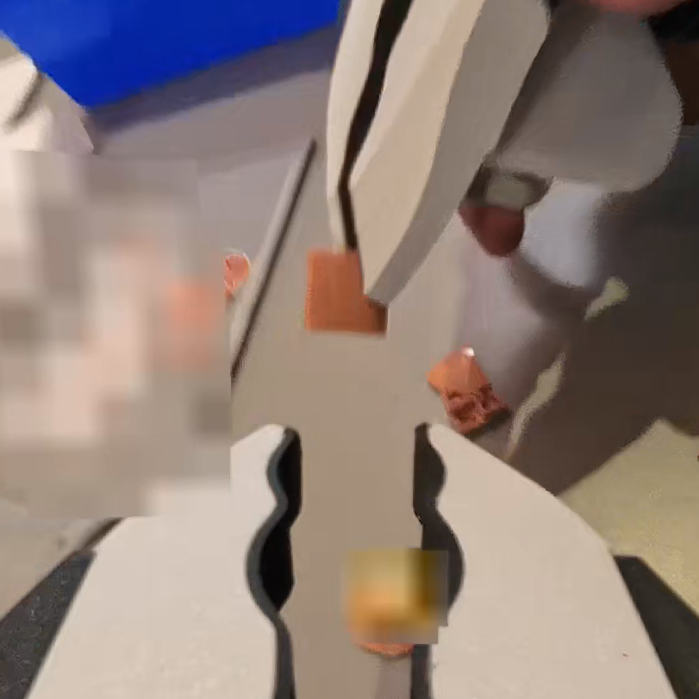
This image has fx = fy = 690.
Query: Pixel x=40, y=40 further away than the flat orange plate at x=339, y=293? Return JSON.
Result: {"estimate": true}
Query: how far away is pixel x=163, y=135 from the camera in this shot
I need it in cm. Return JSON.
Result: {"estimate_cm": 38.3}
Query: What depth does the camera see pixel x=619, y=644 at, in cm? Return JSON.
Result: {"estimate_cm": 7.4}
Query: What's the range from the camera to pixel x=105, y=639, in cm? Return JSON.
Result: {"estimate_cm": 7.5}
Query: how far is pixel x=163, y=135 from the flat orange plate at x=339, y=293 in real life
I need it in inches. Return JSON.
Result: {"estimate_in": 10.6}
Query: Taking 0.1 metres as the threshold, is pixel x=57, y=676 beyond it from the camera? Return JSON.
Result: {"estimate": false}
